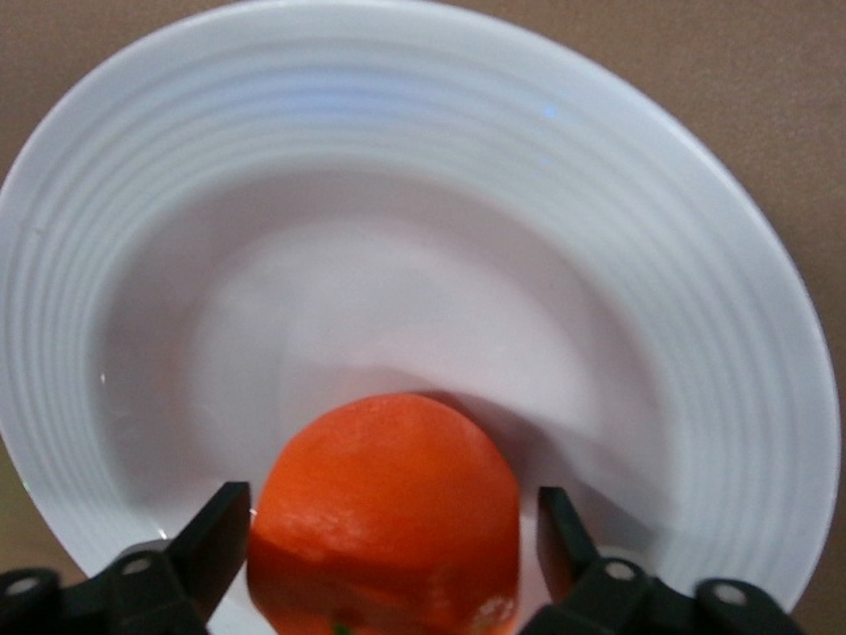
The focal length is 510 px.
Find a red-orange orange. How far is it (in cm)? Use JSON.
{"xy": [385, 509], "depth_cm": 11.7}
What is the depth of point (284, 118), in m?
0.106
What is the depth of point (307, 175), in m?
0.114
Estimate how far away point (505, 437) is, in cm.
14.6
